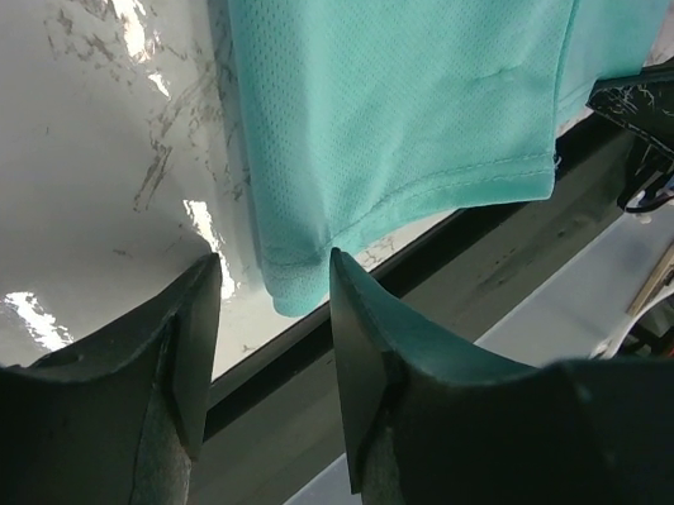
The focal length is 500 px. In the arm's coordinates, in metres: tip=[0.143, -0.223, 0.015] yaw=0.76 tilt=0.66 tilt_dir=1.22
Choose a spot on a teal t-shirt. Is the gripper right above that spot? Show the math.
Teal t-shirt: at (419, 39)
Going straight down, the gripper lands at: (262, 256)
Gap right in the picture ~ 0.061 m
Gap up in the picture ~ 0.055 m
Picture right, in the arm's axes = (cos(yaw), sin(yaw)) = (cos(0.76), sin(0.76)) = (0.725, 0.689)
Picture up, in the arm's axes = (-sin(yaw), cos(yaw)) = (-0.689, 0.725)
Move = gap right * picture right + gap up * picture up = 0.061 * (0.725, 0.689) + 0.055 * (-0.689, 0.725) = (0.006, 0.082) m
New position = tip + move = (0.143, -0.223) + (0.006, 0.082) = (0.149, -0.141) m
Distance to move = sqrt(0.006**2 + 0.082**2) = 0.082 m
Lined up (within 0.02 m)? 0.082 >= 0.02, so no
